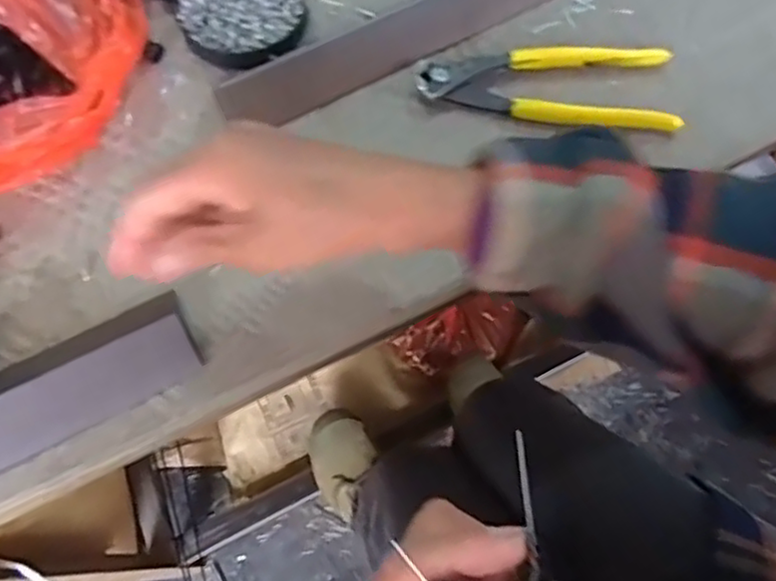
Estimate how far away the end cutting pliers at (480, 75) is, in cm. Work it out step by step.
Edge pixels: (416, 75), (683, 125)
Physical size across the view ≈ 17.4 cm
Apparent size = √((683 - 416)² + (125 - 75)²) = 272 px
Focal length ≈ 670 px
Distance = focal length · physical size / apparent size = 670 · 17.4 / 272 = 42.9 cm
